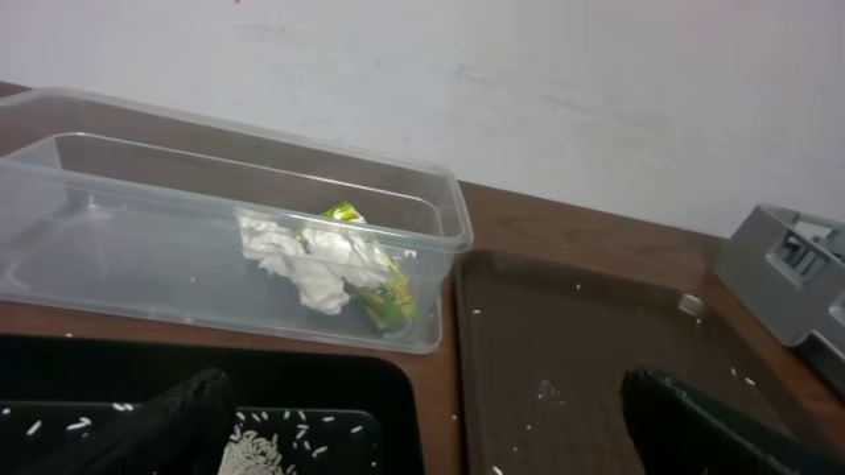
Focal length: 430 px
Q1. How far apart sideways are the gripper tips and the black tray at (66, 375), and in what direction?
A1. 0.192 m to the left, more or less.

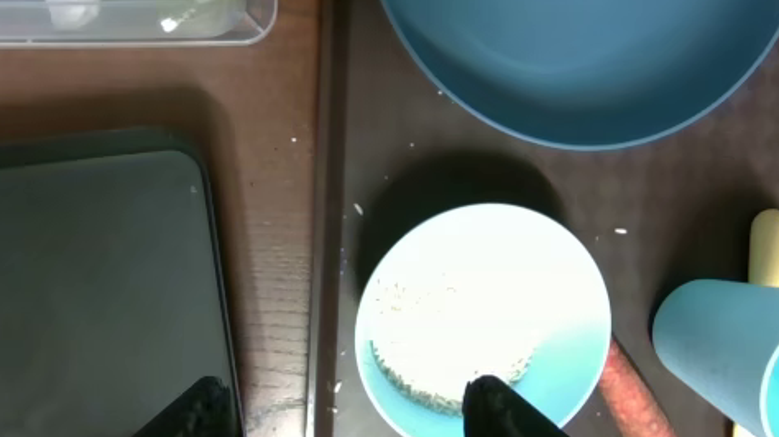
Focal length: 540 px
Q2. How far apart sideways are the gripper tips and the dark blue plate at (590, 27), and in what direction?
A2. 0.128 m to the right, more or less.

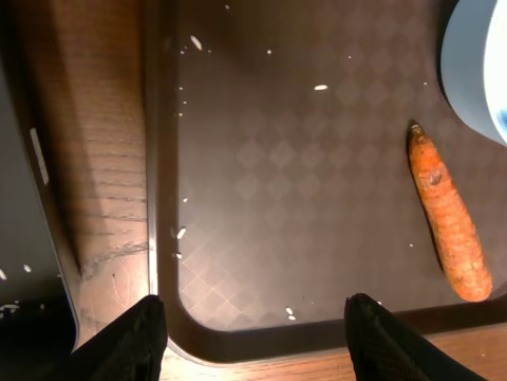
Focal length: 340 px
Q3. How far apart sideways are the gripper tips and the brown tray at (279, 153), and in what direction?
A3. 0.015 m to the right, more or less.

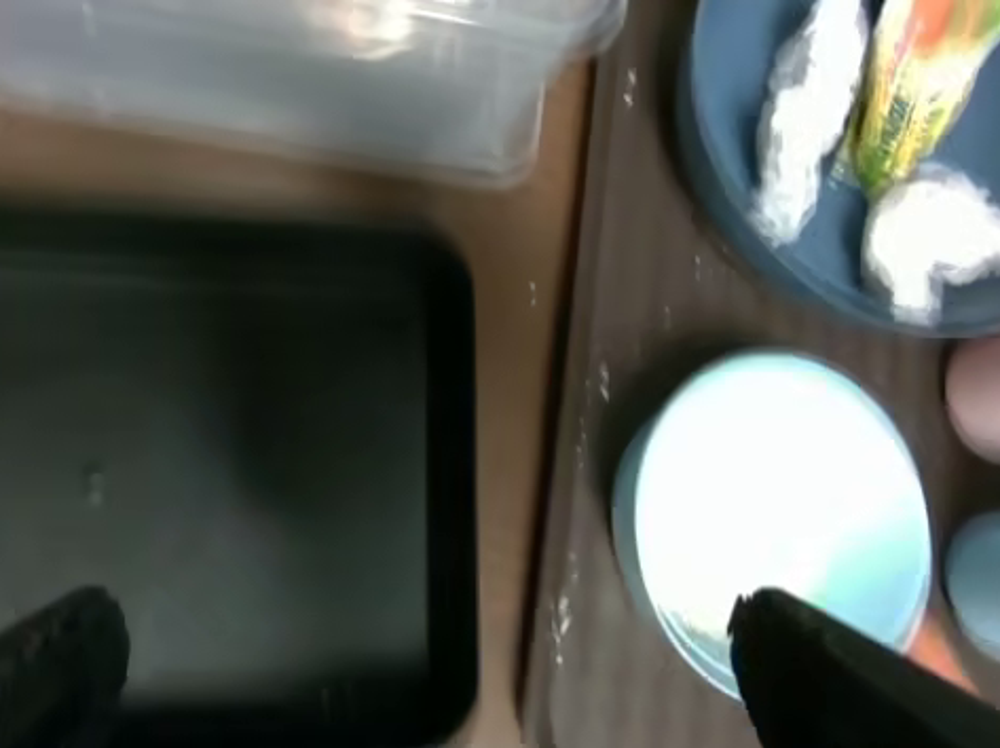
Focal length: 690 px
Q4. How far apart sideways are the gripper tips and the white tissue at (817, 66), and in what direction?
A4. 0.172 m to the right, more or less.

